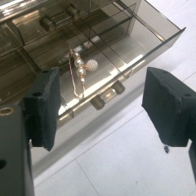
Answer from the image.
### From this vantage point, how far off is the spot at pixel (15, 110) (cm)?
7.6 cm

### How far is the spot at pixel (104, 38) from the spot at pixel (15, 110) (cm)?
17.8 cm

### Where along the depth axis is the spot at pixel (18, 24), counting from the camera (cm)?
13.3 cm

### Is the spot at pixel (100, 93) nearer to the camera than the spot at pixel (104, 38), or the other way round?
The spot at pixel (100, 93)

